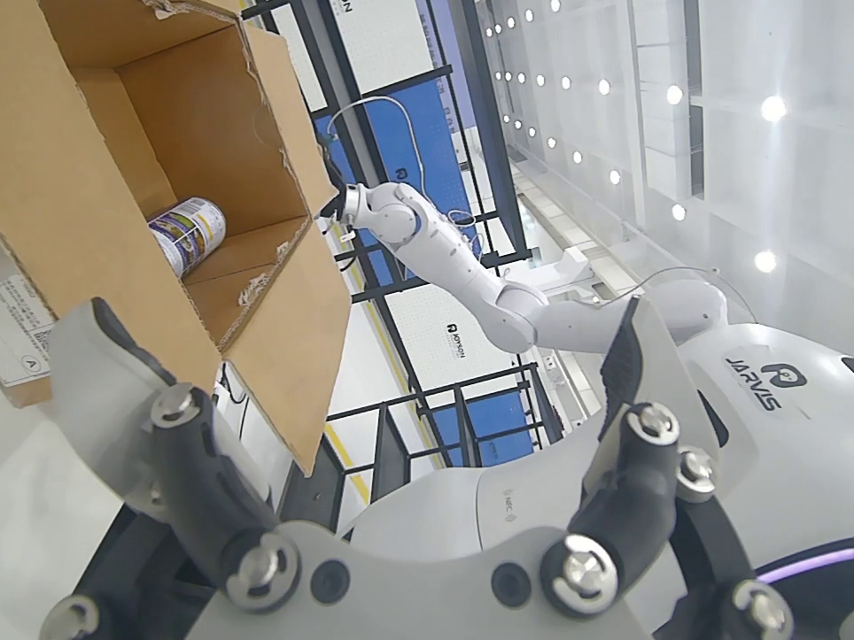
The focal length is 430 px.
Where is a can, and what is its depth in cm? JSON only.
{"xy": [186, 235], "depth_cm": 41.1}
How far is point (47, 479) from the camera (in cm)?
29.1
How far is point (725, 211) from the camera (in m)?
4.638
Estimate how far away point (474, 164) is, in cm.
325.8
